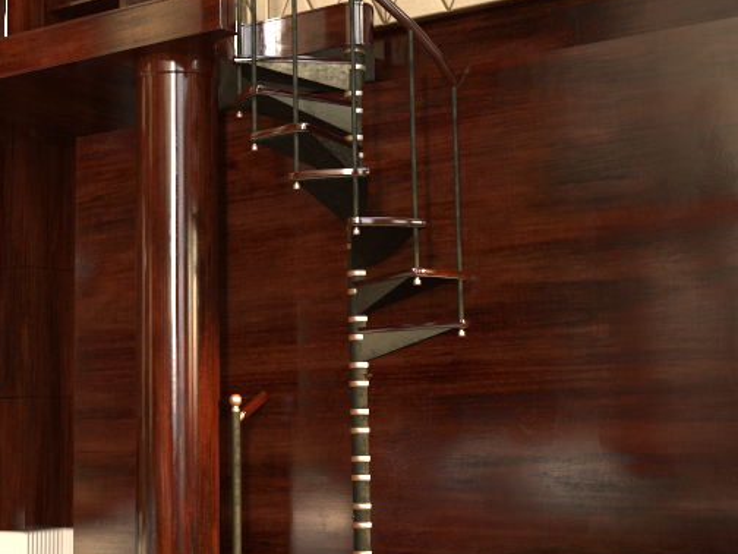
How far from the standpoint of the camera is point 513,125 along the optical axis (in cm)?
446

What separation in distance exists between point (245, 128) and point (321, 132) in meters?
0.67

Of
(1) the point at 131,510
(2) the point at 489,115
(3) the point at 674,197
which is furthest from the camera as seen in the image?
(1) the point at 131,510

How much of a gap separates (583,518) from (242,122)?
2030 millimetres

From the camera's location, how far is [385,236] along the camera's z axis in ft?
14.7

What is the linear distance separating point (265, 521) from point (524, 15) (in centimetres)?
224

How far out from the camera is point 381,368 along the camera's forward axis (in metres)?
4.65

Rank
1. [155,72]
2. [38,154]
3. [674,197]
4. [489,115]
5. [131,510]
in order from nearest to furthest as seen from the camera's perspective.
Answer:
1. [674,197]
2. [489,115]
3. [155,72]
4. [131,510]
5. [38,154]

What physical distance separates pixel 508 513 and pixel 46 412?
2664 millimetres

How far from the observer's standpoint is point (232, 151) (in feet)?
16.7

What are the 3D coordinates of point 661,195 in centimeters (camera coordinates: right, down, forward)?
(94, -26, 415)

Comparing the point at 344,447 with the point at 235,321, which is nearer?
the point at 344,447

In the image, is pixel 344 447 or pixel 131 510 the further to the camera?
pixel 131 510

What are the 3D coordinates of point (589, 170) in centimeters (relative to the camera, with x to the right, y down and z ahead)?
(73, -35, 429)

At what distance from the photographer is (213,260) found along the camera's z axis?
4832mm

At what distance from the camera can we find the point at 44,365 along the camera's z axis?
613cm

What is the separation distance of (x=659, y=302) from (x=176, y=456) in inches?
70.5

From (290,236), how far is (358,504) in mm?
1037

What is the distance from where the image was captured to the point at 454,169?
4548mm

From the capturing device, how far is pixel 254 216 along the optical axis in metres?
5.01

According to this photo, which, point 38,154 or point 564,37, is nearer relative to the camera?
point 564,37

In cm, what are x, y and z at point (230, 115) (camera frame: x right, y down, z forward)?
(-55, -64, 512)

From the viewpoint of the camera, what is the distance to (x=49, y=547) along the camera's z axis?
609cm
